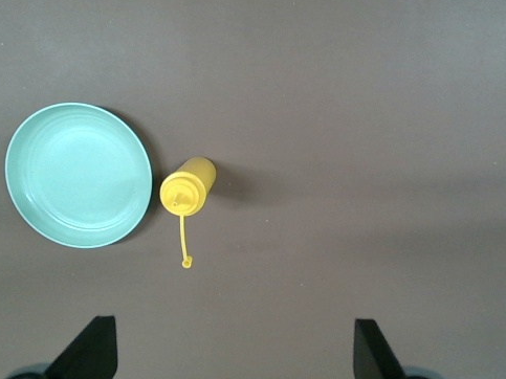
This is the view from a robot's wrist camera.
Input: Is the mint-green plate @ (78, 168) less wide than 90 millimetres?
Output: Nope
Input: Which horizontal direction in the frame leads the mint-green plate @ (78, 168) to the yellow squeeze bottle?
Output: Right
